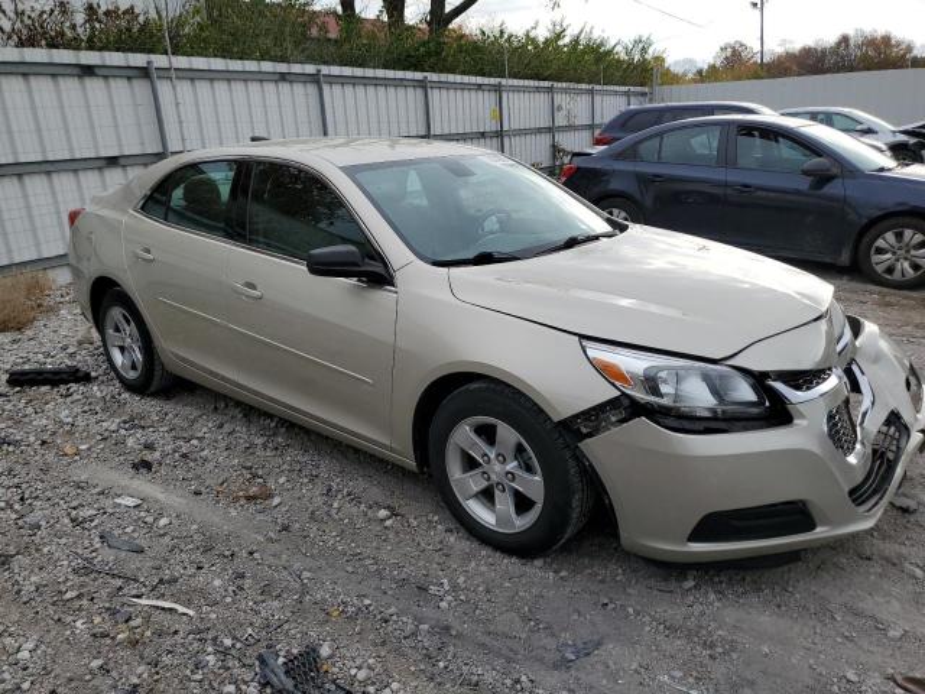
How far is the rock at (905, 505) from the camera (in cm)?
328.1
